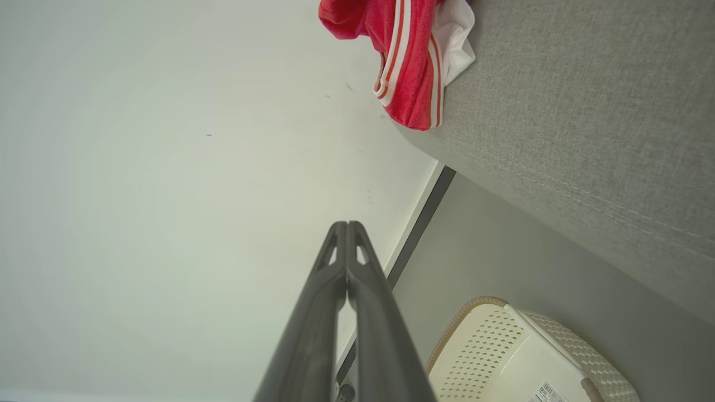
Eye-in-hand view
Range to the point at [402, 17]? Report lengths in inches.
8.5 in
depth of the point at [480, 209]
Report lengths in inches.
24.3 in
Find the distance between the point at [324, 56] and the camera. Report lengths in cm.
51.3 cm
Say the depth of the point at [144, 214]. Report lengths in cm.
59.7 cm
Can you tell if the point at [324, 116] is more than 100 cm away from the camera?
No
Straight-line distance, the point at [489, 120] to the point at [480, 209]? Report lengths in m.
0.452 m
